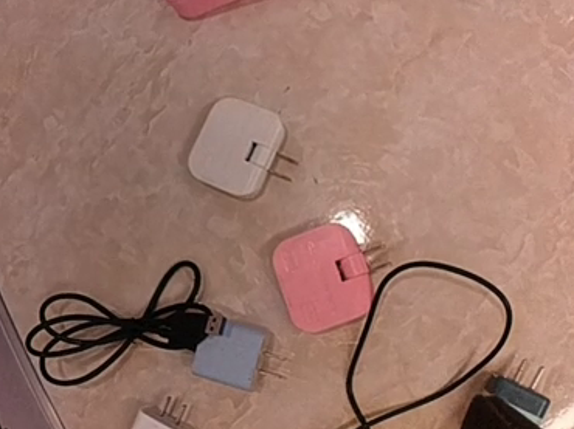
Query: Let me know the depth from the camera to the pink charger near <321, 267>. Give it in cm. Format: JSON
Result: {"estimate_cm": 34.9}
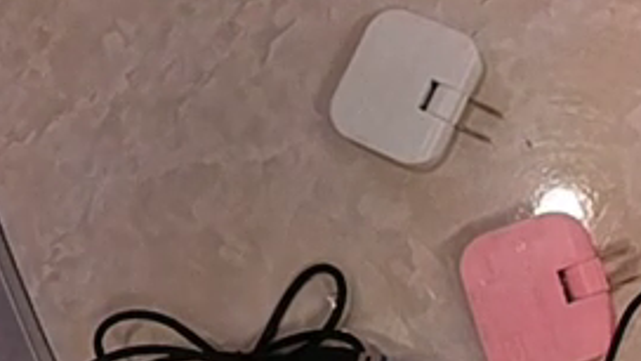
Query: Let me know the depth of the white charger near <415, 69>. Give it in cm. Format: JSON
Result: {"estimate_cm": 37.6}
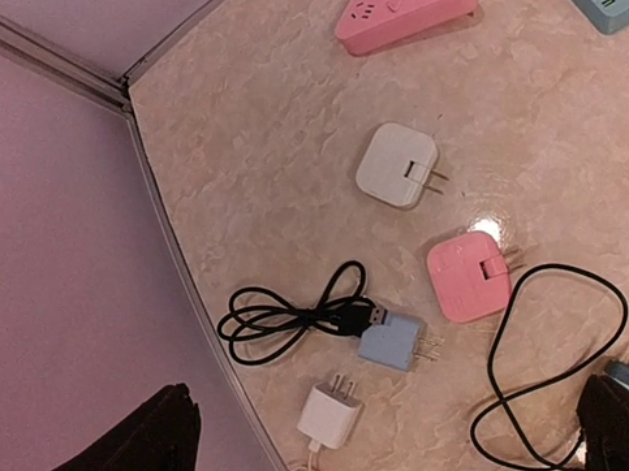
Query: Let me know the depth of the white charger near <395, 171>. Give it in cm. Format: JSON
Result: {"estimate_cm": 38.4}
